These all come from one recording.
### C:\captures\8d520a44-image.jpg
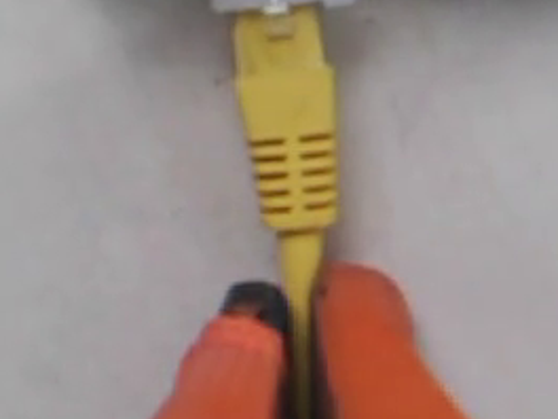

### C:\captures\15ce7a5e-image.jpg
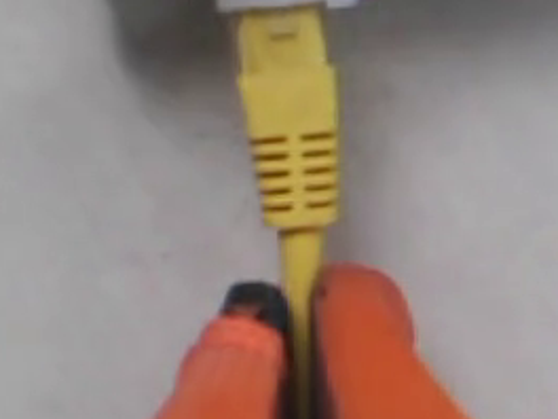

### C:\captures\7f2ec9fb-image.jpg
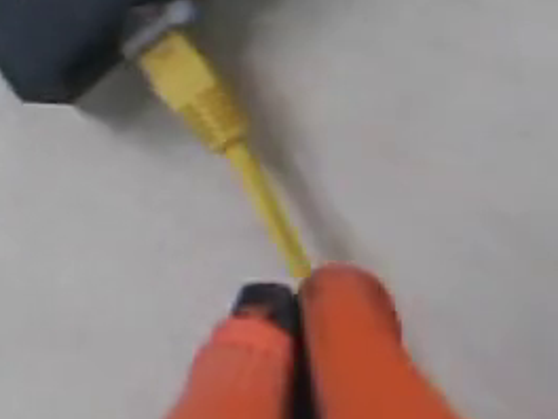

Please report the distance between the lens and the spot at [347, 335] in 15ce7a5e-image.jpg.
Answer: 3.9 inches
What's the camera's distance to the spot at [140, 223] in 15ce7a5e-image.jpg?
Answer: 6.0 inches
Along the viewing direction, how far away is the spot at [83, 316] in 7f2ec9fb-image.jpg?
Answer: 9.2 inches
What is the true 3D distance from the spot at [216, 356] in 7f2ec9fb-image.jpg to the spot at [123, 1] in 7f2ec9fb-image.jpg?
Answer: 4.6 inches
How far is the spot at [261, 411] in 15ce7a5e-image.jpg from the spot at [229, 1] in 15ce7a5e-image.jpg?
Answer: 1.9 inches
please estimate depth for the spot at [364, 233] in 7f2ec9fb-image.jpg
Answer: 8.5 inches
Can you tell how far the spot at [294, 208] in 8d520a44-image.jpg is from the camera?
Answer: 4.5 inches
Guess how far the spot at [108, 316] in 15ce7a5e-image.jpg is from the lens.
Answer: 6.0 inches
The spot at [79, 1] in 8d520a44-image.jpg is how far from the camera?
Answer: 5.3 inches
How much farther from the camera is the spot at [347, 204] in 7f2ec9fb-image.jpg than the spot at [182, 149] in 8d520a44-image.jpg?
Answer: 3.1 inches
